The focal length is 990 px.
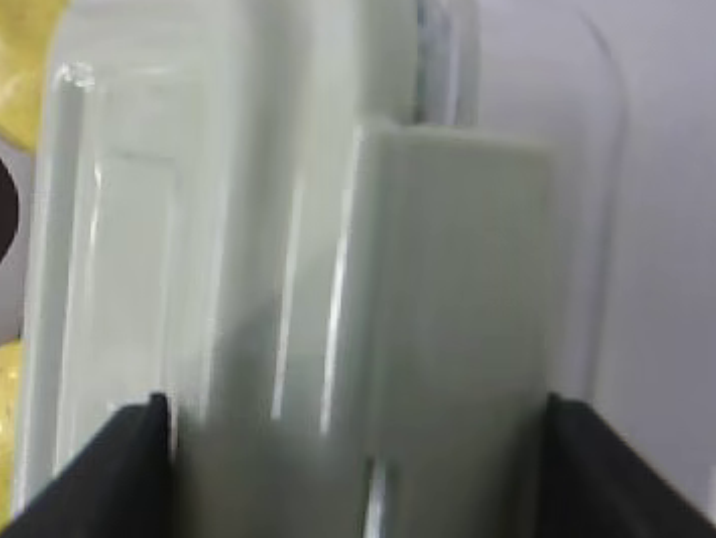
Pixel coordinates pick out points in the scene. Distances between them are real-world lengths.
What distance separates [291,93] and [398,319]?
2.5 centimetres

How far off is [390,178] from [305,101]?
13mm

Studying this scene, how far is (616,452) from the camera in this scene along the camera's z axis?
0.328 ft

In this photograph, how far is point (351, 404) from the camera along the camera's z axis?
0.094 meters

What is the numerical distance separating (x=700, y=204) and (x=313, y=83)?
7.3 centimetres

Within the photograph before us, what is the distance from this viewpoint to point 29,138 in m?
0.239

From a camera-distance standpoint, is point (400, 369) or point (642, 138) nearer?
point (400, 369)

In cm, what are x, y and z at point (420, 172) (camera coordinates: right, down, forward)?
(0.6, -0.9, 9.2)

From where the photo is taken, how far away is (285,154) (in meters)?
0.098

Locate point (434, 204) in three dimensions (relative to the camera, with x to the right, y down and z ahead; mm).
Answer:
(7, -6, 93)

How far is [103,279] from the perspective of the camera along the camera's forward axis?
133mm

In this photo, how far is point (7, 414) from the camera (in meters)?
0.265

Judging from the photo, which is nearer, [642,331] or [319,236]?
[319,236]

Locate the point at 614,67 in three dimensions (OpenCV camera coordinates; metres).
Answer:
(0.041, -0.032, 0.159)

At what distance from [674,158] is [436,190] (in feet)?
0.227

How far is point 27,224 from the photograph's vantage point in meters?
0.337

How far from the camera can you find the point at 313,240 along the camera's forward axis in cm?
9.5

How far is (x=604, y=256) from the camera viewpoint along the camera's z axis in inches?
6.22

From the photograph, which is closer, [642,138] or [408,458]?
[408,458]

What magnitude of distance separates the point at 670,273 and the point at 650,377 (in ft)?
0.053
